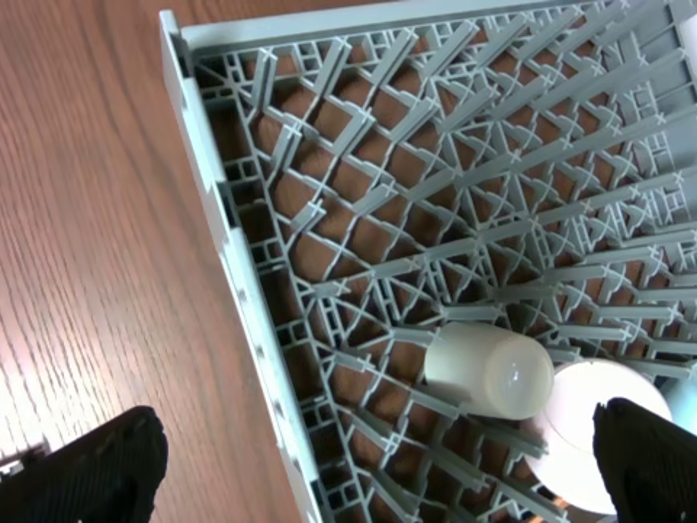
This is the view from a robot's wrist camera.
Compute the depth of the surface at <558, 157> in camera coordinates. 45.7 centimeters
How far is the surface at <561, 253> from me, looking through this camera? 45.1 centimeters
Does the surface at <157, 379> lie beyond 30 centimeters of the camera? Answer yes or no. Yes
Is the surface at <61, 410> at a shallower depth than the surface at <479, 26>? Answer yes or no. Yes
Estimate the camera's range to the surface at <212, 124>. 38.3 centimeters
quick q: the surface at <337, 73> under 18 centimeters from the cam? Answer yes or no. No
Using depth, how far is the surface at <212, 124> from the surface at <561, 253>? 34.0 centimeters
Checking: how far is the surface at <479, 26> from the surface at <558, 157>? 15.0 centimeters
